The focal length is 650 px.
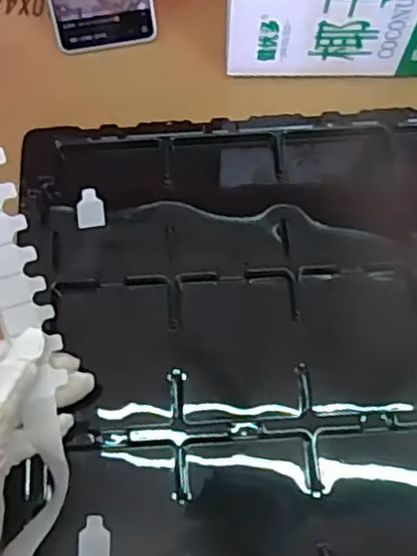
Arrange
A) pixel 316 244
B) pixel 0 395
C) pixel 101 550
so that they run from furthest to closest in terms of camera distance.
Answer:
pixel 316 244 → pixel 101 550 → pixel 0 395

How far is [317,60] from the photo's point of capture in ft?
1.55

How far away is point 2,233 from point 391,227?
27.0cm

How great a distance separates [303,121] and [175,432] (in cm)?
23.7

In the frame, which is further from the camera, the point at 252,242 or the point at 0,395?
the point at 252,242

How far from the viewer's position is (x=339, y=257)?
0.45m

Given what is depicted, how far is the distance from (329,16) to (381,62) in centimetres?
6.5

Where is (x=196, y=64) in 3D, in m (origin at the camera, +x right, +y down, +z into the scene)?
(-0.009, -0.167, 0.498)

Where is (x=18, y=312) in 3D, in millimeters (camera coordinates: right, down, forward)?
(-110, 20, 378)

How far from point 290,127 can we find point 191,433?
0.23 m

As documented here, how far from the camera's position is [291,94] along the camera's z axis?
0.48m

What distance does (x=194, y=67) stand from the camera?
497mm

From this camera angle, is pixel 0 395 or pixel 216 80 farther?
pixel 216 80

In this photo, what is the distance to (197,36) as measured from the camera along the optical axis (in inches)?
19.91

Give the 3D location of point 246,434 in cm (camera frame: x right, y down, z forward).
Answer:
(2.4, 9.7, 41.8)

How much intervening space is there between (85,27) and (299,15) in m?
0.17

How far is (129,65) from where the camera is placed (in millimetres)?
494

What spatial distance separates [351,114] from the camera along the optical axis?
1.560 feet

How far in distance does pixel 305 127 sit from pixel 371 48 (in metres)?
0.07

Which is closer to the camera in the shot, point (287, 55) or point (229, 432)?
point (229, 432)

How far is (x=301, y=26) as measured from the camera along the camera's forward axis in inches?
17.32

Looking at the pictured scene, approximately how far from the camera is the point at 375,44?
45.7 cm

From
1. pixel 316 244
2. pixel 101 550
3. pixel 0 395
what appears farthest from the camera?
pixel 316 244
